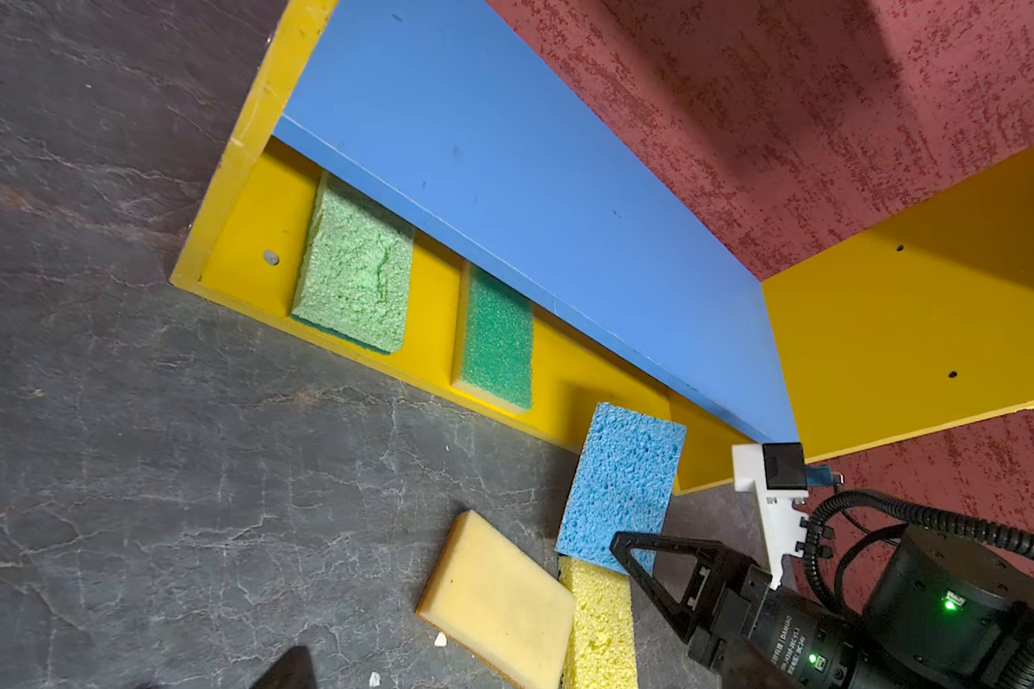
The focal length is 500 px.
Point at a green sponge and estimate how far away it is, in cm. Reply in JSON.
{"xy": [353, 284], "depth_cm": 33.0}
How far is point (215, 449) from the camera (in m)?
0.273
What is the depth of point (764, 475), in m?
0.342
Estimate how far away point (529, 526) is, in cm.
40.9
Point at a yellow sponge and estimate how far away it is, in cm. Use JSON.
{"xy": [601, 672], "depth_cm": 39.1}
